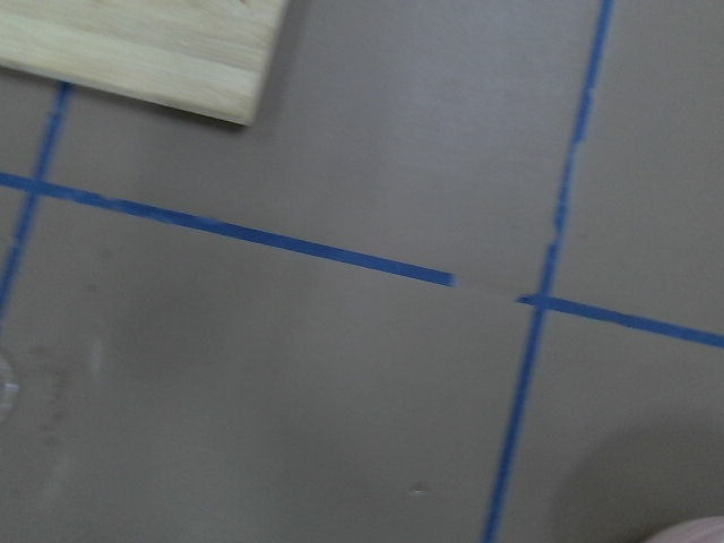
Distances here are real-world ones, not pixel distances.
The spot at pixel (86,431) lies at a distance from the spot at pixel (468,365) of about 11 inches.
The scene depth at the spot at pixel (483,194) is 16 inches.
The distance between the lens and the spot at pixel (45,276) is 15 inches.
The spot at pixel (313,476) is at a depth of 15 inches.
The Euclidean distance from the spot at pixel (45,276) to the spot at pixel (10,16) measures 8 inches.
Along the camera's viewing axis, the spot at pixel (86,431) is 15 inches out.
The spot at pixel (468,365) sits 16 inches from the camera.
